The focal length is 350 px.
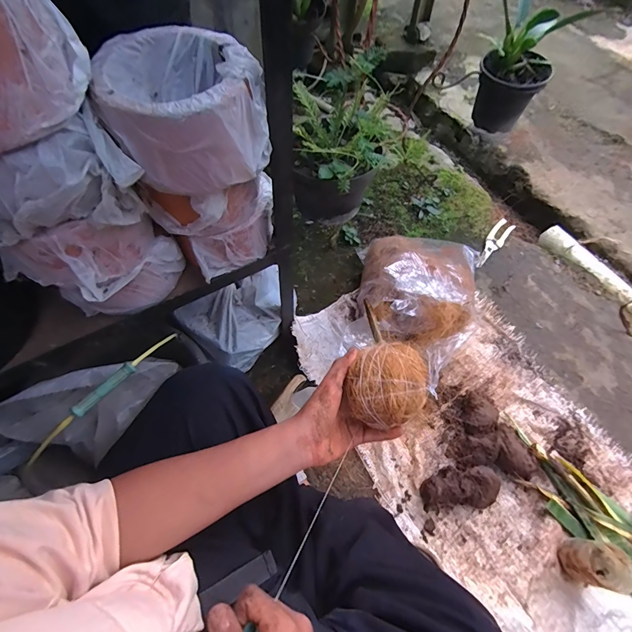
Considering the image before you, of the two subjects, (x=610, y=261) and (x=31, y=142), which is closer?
(x=31, y=142)

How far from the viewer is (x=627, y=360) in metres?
0.833

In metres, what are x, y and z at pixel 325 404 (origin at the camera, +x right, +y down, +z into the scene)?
(0.011, 0.097, 0.380)

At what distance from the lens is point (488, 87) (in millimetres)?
859

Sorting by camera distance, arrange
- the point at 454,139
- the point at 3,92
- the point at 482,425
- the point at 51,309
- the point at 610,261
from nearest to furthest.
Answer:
the point at 3,92
the point at 51,309
the point at 482,425
the point at 610,261
the point at 454,139

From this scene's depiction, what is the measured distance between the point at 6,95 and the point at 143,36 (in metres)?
0.162

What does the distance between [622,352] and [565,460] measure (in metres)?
0.334

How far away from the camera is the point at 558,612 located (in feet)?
1.974

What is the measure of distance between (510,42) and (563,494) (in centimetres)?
98.5

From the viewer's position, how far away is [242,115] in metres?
0.314

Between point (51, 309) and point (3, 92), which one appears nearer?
point (3, 92)

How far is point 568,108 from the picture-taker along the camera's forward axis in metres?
1.301

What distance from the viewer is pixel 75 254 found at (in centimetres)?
35.5

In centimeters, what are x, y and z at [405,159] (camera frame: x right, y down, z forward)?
(29.7, -52.1, 115.7)

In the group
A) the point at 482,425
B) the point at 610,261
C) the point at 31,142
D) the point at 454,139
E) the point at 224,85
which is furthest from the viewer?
the point at 454,139

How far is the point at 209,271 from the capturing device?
1.607 ft

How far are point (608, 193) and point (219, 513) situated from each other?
1.382 meters

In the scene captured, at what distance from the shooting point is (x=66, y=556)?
0.927 ft

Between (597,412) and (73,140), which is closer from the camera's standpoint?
(73,140)

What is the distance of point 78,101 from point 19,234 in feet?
0.414

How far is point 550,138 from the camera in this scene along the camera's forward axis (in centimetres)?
122.5

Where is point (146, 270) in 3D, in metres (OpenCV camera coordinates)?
(-0.212, -0.057, 0.435)

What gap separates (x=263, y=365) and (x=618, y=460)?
0.769m
